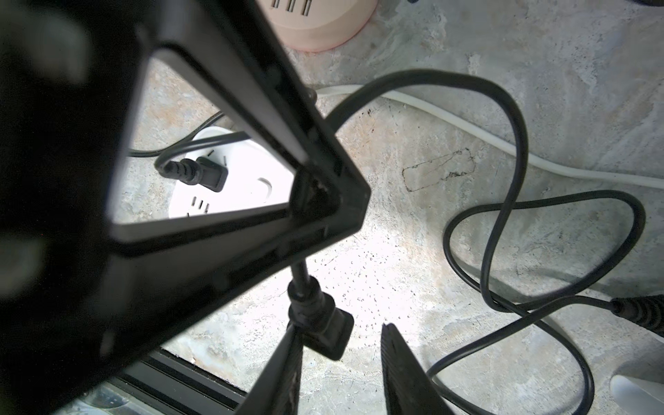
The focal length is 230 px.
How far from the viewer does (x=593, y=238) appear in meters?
0.17

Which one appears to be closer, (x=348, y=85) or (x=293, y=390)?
(x=293, y=390)

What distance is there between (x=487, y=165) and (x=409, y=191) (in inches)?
2.41

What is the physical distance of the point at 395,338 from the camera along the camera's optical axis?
8.3 cm

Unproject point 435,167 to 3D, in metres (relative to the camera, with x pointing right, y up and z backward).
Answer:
(0.079, 0.028, -0.188)

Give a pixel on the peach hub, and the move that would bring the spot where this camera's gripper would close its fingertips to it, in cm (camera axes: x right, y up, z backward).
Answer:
[320, 26], offset (-1.3, 17.0, -7.2)

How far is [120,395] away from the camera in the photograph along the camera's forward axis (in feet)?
0.81

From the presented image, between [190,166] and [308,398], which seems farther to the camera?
[308,398]

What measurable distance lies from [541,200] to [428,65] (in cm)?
12.8

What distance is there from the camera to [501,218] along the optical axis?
0.597 ft

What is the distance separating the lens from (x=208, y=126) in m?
0.21

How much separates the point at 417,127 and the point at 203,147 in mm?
171

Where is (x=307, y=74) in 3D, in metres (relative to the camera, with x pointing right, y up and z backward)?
(-0.025, 0.104, -0.199)

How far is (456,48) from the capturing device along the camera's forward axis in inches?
7.12

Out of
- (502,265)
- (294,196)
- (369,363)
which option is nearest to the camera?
(294,196)

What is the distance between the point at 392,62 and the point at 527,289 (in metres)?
0.20

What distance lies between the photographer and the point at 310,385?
0.705 ft

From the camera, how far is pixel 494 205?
180 millimetres
